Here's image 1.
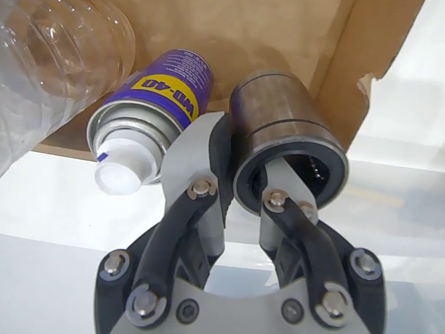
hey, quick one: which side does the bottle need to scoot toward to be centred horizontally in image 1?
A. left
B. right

B.

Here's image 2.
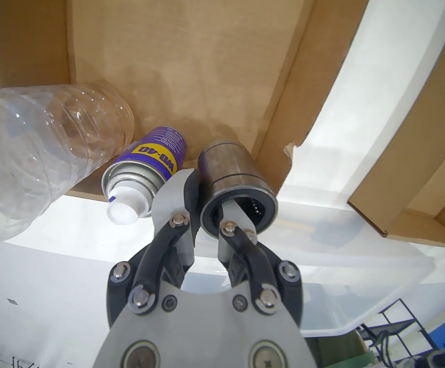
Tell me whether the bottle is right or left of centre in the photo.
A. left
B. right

A.

